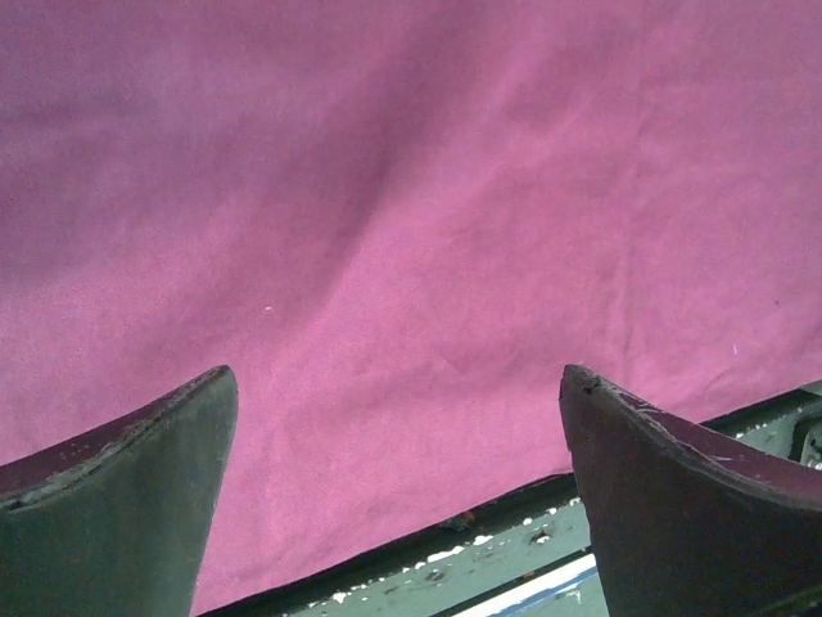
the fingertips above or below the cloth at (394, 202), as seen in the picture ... Below.
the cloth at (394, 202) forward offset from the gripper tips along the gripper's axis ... 10 centimetres.
